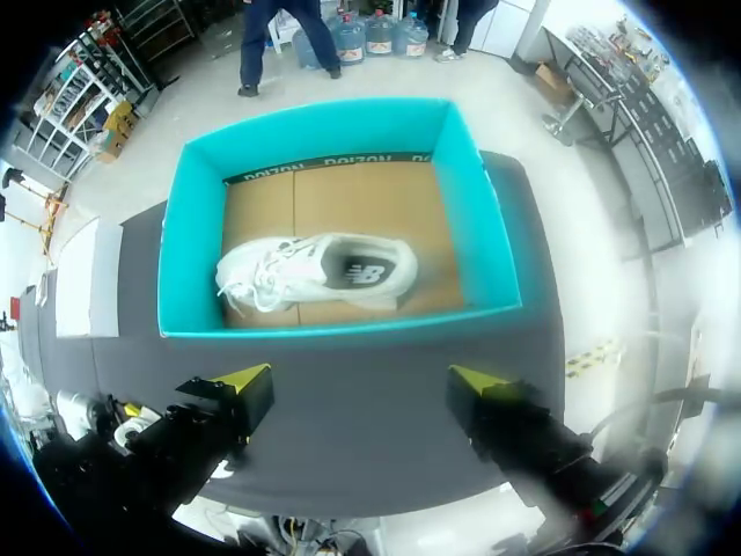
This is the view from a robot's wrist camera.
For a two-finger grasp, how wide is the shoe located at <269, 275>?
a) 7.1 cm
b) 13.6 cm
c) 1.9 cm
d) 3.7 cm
a
